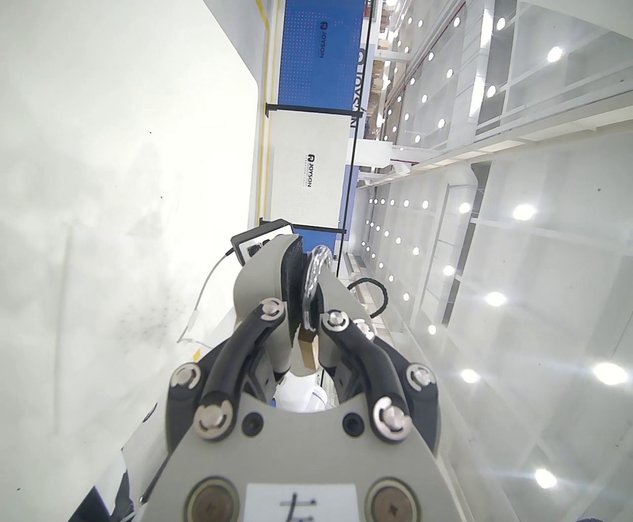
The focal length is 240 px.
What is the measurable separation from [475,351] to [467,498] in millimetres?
3134

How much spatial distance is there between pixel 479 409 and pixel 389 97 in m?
8.44

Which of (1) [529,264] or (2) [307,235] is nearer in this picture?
(2) [307,235]

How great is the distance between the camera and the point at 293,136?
293.3 centimetres

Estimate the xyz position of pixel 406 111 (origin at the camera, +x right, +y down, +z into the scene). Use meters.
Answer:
(2.973, -4.488, 6.910)

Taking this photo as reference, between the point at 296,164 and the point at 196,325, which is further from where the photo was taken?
the point at 296,164

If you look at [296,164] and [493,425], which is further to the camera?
[493,425]

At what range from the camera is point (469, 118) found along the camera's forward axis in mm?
4856

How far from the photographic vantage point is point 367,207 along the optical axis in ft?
25.30

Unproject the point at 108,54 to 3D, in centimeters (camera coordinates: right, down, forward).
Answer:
(-17.8, -18.5, 18.9)

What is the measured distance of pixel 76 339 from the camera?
0.21 m

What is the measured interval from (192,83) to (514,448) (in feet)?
21.06

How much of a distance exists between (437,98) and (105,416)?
7.96 meters

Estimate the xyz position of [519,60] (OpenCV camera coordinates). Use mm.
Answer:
(3787, -3603, 3750)

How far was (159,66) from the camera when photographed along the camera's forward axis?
255 millimetres

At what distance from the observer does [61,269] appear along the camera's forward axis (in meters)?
0.19

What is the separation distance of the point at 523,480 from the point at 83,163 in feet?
21.59

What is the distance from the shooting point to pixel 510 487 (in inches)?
149.85

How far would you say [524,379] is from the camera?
386.6 cm

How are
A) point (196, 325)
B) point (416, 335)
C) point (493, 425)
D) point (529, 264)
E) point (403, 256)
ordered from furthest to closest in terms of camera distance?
point (403, 256) > point (416, 335) > point (493, 425) > point (529, 264) > point (196, 325)

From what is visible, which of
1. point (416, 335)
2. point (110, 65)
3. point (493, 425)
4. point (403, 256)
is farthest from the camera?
point (403, 256)

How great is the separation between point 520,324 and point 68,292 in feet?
18.45

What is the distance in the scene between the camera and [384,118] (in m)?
7.25
